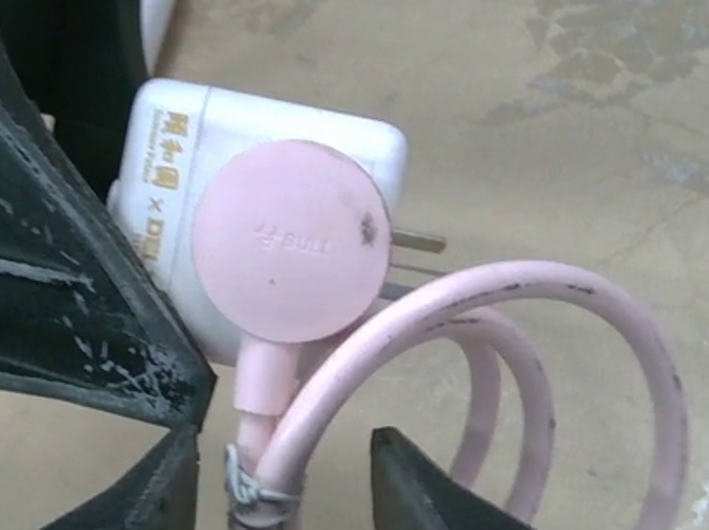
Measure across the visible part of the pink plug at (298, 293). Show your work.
Real size ≈ 3.0 cm
Edges: (222, 312), (386, 272)
Size in the image = √((386 - 222)² + (312 - 272)²) = 169 px
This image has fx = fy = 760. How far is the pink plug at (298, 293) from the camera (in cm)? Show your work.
Distance from the camera = focal length × real size / size in the image = 760 × 3.0 / 169 = 13.5 cm
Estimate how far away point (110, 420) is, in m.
0.344
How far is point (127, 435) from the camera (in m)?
0.335
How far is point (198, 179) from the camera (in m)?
0.148
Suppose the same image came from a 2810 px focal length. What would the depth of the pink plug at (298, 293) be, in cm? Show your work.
Distance from the camera = focal length × real size / size in the image = 2810 × 3.0 / 169 = 49.9 cm
